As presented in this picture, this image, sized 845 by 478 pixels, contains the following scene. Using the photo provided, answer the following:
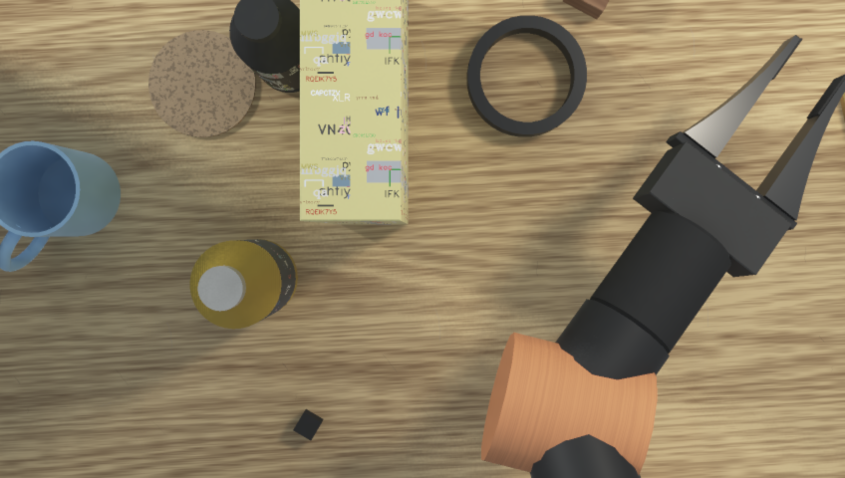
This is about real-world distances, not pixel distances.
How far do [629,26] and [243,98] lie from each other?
0.324 m

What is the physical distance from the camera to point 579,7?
2.853 ft

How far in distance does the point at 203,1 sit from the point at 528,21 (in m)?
0.268

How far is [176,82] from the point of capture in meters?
0.875

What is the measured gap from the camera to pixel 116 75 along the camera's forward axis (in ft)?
2.884

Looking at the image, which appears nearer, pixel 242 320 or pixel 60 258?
pixel 242 320

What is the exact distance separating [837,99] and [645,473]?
34.2 cm

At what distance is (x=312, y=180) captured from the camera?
0.589 meters

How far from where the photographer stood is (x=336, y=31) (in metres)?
0.589

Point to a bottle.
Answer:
(269, 41)

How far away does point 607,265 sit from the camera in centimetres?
88.0

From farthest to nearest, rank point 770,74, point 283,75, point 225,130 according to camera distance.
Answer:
point 225,130 → point 283,75 → point 770,74

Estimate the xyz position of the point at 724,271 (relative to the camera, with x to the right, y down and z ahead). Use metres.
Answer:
(0.202, 0.022, 0.709)

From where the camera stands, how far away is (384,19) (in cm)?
58.9

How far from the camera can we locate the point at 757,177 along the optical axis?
0.880 metres

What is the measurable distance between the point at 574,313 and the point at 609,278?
17.5cm

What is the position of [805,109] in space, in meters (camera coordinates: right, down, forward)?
(0.317, -0.108, 0.879)

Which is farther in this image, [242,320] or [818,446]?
[818,446]
